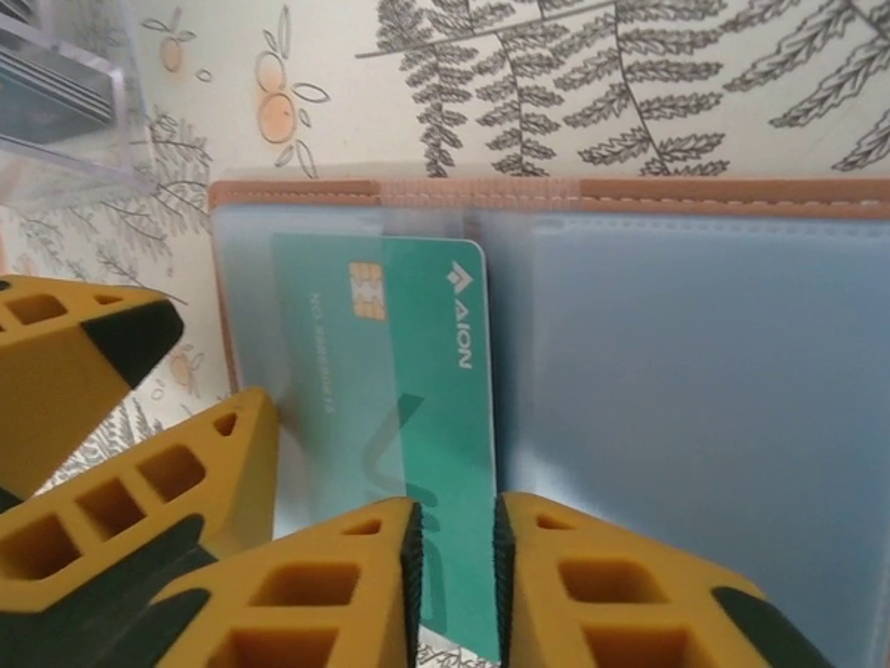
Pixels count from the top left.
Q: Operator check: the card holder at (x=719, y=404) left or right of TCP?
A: Right.
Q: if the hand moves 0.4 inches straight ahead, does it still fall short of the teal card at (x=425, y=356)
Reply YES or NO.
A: YES.
